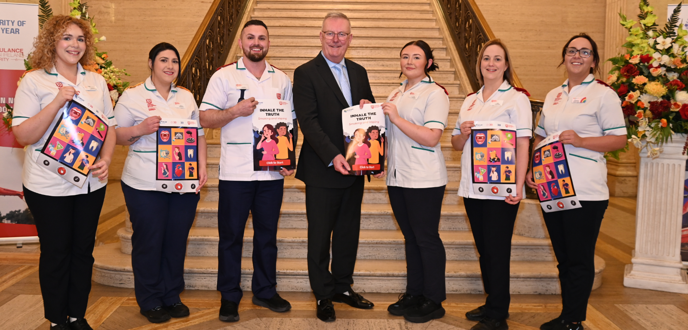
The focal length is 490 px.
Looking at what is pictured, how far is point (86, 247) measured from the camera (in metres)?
2.75

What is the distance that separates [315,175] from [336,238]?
18.4 inches

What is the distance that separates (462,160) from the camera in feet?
9.99

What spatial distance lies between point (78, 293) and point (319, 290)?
4.57 ft

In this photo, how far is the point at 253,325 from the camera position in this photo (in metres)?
3.07

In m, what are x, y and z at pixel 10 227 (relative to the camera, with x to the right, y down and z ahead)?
(-3.34, 0.63, 4.94)

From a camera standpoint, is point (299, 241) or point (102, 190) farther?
point (299, 241)

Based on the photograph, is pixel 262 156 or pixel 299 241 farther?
pixel 299 241

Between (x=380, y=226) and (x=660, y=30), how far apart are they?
265 centimetres

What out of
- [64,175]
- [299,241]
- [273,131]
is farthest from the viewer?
[299,241]

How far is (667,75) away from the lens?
3.62m

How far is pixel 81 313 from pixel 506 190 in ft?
8.31

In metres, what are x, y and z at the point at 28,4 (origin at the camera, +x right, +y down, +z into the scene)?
(-3.10, -1.57, 4.85)

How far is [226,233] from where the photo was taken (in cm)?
314

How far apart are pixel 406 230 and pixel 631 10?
7256 mm

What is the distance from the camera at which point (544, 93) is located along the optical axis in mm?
9008

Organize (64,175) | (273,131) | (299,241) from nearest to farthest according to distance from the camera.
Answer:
(64,175)
(273,131)
(299,241)

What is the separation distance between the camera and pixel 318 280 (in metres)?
3.13

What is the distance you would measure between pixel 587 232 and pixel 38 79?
311cm

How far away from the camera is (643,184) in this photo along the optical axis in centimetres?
394

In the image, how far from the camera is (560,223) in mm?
2973

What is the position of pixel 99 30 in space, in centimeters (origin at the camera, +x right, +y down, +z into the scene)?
(-426, -234, 862)
